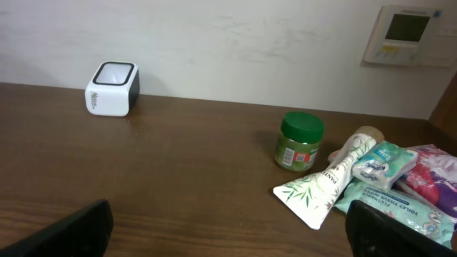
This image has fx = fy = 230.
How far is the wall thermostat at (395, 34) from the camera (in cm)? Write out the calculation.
Actual size ≈ 14.4 cm
Endpoints: (372, 33), (433, 38)
Size in pixels = √((433 − 372)² + (38 − 33)²) = 61 px
Distance = focal length × actual size / size in pixels = 230 × 14.4 / 61 = 54.3 cm
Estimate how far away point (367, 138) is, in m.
0.369
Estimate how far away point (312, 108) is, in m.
0.642
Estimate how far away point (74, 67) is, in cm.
59.9
